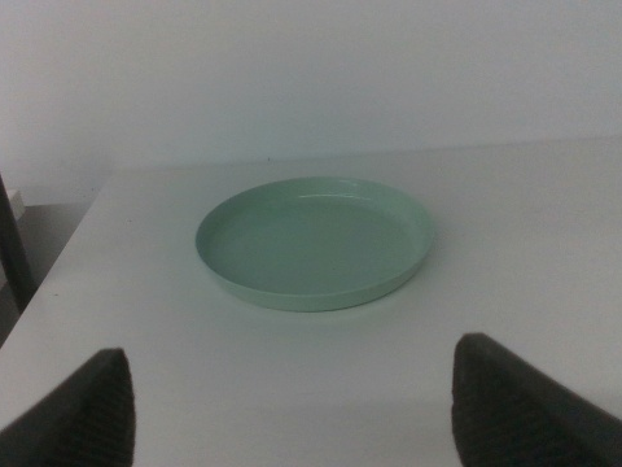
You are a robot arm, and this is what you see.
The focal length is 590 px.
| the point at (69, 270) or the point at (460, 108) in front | the point at (69, 270) |
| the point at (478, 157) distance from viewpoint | 631 mm |
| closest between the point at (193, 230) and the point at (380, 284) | the point at (380, 284) |
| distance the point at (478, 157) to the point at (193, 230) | 311 mm |
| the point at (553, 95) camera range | 625 mm |
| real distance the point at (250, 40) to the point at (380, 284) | 309 mm |
